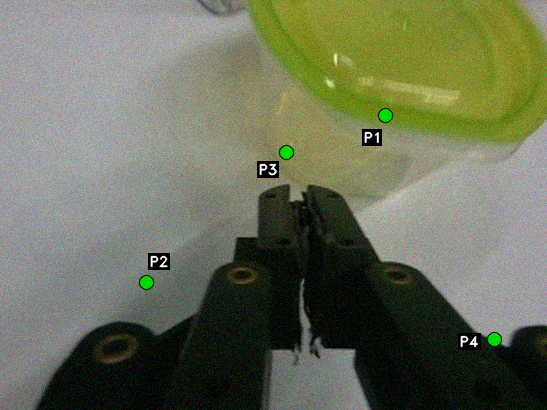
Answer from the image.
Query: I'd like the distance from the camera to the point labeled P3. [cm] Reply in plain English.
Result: It's about 15.1 cm away.
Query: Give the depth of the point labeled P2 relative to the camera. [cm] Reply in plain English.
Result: Estimated at 12.4 cm.
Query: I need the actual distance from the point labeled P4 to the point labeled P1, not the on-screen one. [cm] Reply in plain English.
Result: The distance is about 10.6 cm.
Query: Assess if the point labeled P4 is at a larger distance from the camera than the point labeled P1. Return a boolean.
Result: True
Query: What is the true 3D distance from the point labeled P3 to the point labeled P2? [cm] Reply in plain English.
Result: 7.3 cm or so.
